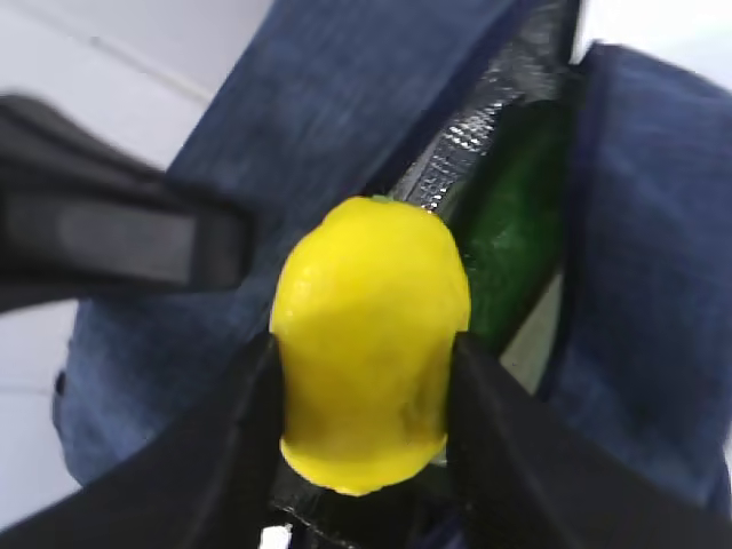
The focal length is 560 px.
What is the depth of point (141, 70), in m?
0.546
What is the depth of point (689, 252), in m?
0.130
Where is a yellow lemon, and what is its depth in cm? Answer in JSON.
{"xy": [372, 308], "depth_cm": 10.1}
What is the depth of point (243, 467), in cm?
8.3
